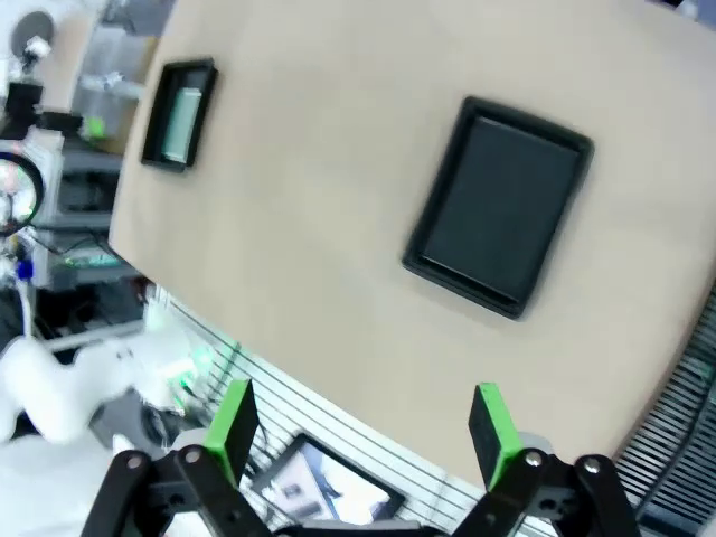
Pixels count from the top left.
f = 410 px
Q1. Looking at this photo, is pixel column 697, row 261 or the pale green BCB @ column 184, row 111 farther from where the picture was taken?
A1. The pale green BCB @ column 184, row 111

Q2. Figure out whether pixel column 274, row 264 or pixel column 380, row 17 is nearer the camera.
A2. Pixel column 380, row 17

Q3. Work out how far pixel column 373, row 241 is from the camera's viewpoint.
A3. 45.7 cm

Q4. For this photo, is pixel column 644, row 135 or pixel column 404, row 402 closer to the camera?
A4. Pixel column 644, row 135

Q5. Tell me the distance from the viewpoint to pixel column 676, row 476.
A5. 29.3 cm

